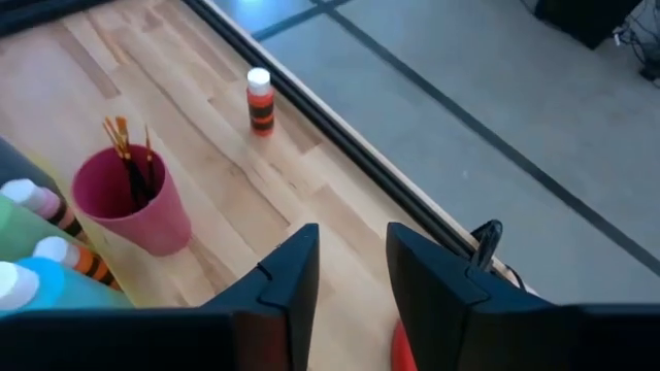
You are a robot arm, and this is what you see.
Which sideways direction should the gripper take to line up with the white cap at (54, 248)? left
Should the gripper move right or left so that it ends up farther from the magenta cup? right
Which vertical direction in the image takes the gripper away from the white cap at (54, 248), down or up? up
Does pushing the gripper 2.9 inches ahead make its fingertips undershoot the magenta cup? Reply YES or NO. YES
